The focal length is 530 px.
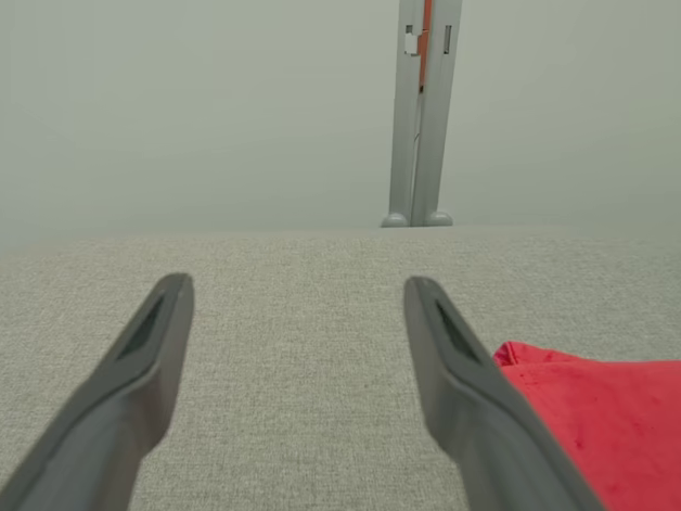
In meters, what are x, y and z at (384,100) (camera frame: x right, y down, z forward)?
(0.058, -0.212, 0.735)

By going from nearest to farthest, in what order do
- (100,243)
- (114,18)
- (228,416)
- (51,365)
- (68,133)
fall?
(228,416), (51,365), (100,243), (114,18), (68,133)

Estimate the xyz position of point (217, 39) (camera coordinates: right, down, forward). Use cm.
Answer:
(-15.9, -27.9, 67.1)

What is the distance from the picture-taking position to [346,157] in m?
0.77

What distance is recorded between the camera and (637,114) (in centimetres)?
77.8

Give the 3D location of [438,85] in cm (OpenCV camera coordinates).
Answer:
(13.0, -23.0, 73.3)

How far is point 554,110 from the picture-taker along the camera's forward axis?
0.76m

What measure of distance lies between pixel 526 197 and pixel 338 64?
346 mm

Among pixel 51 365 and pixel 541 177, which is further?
pixel 541 177

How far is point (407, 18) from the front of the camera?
69.0 cm

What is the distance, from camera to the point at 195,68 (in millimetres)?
684

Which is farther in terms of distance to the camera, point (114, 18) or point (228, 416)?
point (114, 18)

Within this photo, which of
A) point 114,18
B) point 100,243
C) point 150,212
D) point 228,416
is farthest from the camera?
point 150,212

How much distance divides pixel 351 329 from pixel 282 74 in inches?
18.83

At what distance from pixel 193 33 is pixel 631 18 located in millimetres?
561

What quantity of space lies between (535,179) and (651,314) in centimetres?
49.5

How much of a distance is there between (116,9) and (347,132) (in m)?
0.34

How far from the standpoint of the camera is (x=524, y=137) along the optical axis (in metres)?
0.78

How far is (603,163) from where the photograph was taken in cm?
80.9

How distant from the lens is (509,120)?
30.11 inches

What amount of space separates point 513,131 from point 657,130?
0.675 ft

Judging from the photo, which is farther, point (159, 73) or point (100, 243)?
point (159, 73)

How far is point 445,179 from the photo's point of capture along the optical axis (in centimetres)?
80.0
